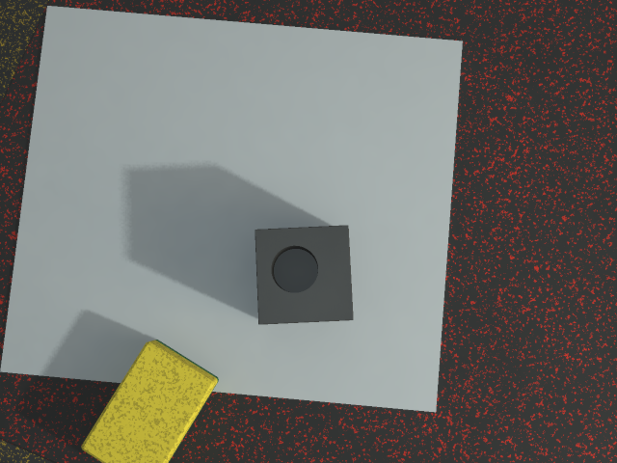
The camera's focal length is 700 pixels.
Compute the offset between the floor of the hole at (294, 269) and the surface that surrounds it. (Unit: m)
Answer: ~0.032 m
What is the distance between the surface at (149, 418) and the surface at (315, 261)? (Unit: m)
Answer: ~0.166 m
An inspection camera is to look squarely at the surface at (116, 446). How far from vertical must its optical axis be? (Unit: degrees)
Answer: ~0 deg
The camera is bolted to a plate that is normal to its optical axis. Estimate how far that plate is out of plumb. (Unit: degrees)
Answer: ~85 deg
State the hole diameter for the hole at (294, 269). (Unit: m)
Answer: ~0.033 m
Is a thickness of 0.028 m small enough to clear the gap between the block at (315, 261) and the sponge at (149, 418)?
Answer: yep
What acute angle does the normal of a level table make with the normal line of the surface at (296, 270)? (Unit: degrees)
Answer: ~0 deg
